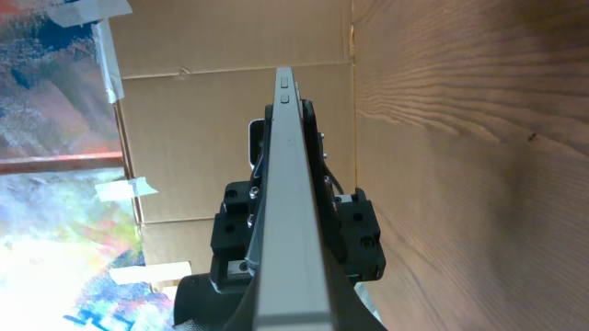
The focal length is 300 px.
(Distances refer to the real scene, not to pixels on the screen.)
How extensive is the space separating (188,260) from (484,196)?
782 mm

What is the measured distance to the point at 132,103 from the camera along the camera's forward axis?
2.442ft

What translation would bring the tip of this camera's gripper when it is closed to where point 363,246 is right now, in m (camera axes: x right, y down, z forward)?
(0.040, 0.011, 0.072)

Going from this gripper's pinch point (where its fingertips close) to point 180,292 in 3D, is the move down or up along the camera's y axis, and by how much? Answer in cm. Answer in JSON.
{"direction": "down", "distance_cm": 6.4}

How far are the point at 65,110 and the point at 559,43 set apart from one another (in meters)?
0.932

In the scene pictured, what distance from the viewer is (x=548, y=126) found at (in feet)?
0.698

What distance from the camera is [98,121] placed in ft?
2.478

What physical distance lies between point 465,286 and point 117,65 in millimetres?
826

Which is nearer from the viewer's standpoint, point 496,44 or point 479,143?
point 496,44

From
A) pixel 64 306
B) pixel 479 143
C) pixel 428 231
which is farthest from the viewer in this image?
pixel 64 306

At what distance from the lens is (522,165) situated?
0.239 metres

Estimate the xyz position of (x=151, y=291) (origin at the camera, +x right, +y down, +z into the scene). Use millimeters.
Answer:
(-417, 381, 881)

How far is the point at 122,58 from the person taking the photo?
72.1cm

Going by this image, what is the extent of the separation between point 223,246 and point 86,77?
764 mm

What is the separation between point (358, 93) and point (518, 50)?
491mm

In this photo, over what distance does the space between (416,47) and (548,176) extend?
0.255m

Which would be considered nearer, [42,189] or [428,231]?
[428,231]

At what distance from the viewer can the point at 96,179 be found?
791 mm

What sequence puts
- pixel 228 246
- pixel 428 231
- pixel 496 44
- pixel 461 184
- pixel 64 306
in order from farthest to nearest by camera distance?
pixel 64 306 > pixel 428 231 > pixel 461 184 > pixel 496 44 > pixel 228 246

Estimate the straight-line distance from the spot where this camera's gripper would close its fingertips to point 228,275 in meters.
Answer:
0.092

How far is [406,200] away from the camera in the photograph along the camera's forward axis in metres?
0.482

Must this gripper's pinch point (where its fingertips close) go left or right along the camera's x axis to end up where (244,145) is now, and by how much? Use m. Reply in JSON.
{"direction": "left", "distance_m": 0.121}

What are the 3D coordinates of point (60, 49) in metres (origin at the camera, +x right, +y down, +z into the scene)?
(-0.561, -0.279, 0.717)

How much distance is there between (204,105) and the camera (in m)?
0.744

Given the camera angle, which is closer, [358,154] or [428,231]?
[428,231]

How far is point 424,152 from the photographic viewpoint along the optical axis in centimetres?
40.7

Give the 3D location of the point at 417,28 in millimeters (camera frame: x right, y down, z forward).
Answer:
(168, -183, 398)
